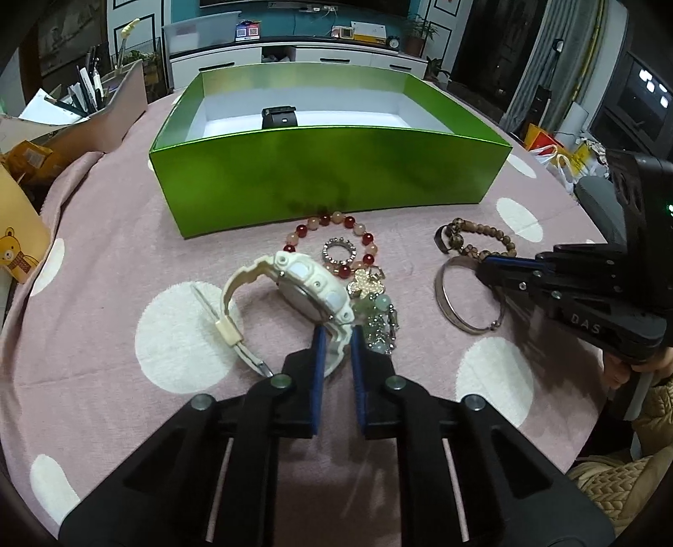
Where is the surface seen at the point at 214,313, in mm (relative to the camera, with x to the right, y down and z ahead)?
(-68, 26, 131)

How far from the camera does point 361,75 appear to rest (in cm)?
27.0

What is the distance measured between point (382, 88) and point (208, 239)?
0.991 ft

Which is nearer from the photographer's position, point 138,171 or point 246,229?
point 246,229

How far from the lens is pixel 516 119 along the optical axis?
158.6cm

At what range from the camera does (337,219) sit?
0.19 meters

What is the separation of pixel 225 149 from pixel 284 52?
6.275 feet

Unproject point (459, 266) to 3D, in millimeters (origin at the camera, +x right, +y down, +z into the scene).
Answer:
(93, 0, 181)

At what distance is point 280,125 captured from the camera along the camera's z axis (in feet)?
0.54

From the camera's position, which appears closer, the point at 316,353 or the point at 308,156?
the point at 316,353

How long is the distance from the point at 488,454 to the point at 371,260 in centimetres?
13.5

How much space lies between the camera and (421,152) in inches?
6.28

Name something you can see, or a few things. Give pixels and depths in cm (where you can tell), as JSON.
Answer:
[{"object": "black band", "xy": [280, 117]}, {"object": "cream watch", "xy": [309, 290], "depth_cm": 11.4}, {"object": "bench", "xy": [105, 253]}, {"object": "green box", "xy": [328, 177], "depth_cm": 15.9}]

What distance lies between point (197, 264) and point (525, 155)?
1.852 feet

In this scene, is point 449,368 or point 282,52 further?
point 282,52

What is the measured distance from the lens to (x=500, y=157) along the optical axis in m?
0.18

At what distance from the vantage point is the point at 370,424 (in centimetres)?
6.5

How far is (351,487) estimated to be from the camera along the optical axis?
9.2 centimetres
